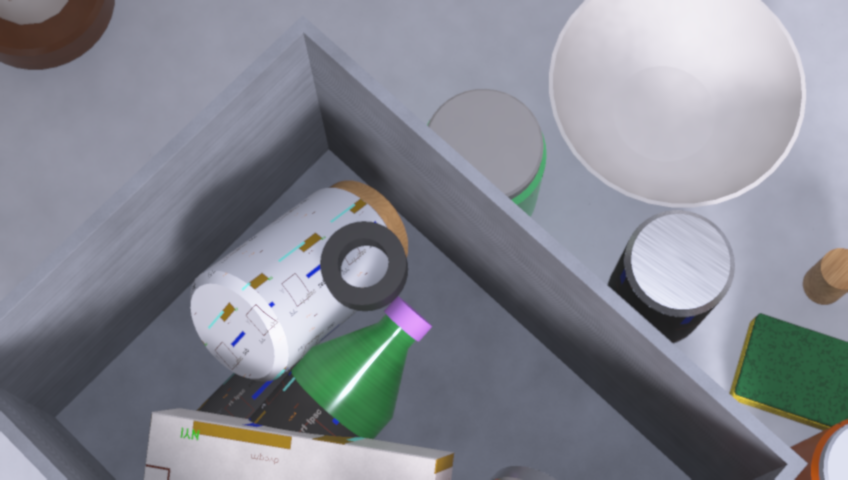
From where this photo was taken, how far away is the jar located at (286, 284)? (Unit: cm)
It's 85.1 centimetres away.
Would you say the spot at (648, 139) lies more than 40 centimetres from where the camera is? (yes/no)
yes
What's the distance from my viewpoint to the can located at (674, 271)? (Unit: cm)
90.5 centimetres from the camera.
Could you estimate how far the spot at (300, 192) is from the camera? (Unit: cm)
Depth: 103.4 centimetres.
